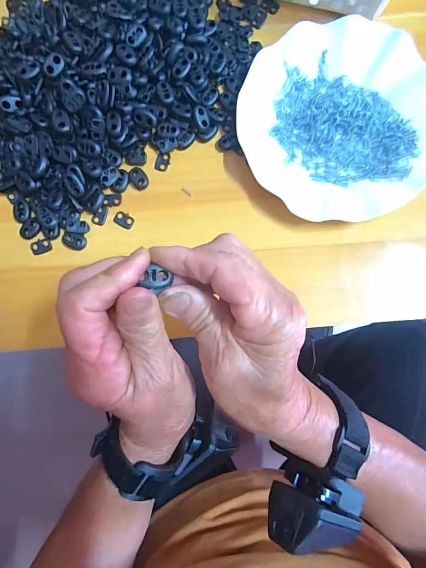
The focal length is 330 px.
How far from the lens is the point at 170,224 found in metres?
0.312

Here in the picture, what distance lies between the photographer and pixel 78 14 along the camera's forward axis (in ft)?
1.010

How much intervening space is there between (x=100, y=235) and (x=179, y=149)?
0.110m

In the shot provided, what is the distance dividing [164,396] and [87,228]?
0.198 metres

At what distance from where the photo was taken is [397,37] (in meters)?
0.299

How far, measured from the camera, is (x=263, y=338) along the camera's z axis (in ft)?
0.508

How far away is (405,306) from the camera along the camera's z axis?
29.8 cm

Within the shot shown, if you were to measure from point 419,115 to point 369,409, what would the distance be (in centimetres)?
29.5

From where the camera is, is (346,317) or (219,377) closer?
(219,377)

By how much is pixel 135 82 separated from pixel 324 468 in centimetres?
33.7

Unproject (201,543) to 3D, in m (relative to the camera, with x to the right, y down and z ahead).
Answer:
(-0.009, 0.216, 0.268)

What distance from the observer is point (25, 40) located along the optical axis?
309 millimetres

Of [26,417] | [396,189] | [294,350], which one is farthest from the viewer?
[26,417]

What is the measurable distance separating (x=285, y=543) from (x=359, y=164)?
0.982ft

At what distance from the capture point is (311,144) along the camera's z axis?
12.14 inches

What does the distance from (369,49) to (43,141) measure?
307 mm

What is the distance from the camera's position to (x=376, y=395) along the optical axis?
355 millimetres

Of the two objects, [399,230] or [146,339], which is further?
[399,230]

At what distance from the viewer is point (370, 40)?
30.5 centimetres

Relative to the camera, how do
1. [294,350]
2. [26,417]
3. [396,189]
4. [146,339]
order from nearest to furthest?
1. [294,350]
2. [146,339]
3. [396,189]
4. [26,417]

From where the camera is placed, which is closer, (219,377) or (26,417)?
(219,377)

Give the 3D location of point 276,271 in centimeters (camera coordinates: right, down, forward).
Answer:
(6.0, -1.2, 30.7)

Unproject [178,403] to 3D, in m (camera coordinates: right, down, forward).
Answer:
(-0.019, 0.068, 0.187)
